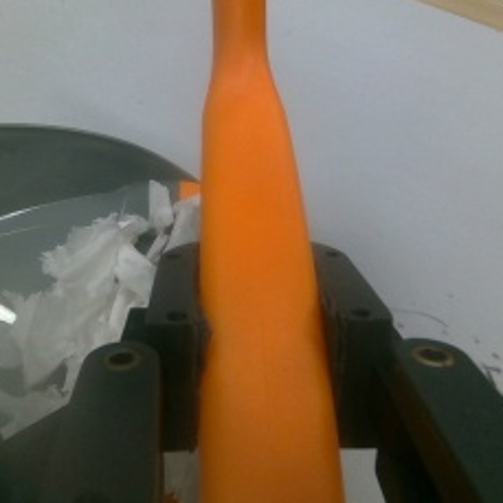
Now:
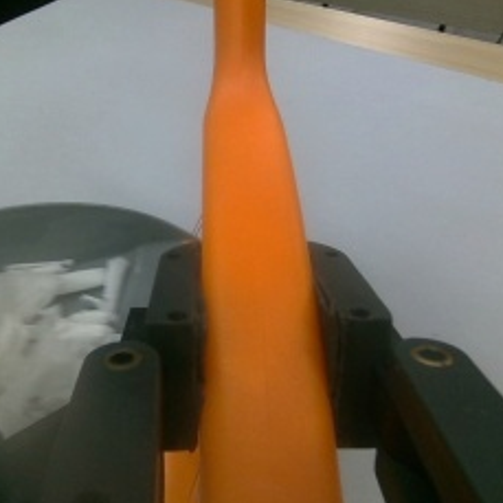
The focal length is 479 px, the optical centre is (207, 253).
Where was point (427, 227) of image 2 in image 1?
[436, 180]
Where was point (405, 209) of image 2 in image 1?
[413, 159]
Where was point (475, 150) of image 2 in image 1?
[485, 101]
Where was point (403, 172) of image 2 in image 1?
[410, 118]
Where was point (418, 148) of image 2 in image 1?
[426, 93]
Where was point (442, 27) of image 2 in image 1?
out of view
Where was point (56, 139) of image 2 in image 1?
[17, 46]
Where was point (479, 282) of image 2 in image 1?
[489, 243]
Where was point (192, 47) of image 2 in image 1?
out of view
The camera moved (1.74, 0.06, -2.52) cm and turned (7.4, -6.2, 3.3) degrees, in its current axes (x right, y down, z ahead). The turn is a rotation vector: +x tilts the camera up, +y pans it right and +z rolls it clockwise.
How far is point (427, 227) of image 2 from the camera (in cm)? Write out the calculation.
Match in image 1: (436, 180)
Lens distortion: small
Corrected for the turn = (436, 180) rotated by (-7.4, 6.2, -3.3) degrees = (497, 225)
Parallax in x = 497 - 427 = 70 px
Pixels from centre = 497 - 207 = 290 px
Depth = (focal length · move right - pixels from centre · move ahead) / parallax = (479 · 1.74 - 290 · (-2.52)) / 70 = (833.46 - (-730.8)) / 70 = 1564.26 / 70 = 22.3 cm
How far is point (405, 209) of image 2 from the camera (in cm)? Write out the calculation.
Match in image 1: (413, 159)
Lens distortion: small
Corrected for the turn = (413, 159) rotated by (-7.4, 6.2, -3.3) degrees = (469, 205)
Parallax in x = 469 - 405 = 64 px
Pixels from centre = 469 - 207 = 262 px
Depth = (focal length · move right - pixels from centre · move ahead) / parallax = (479 · 1.74 - 262 · (-2.52)) / 64 = (833.46 - (-660.24)) / 64 = 1493.7 / 64 = 23.3 cm
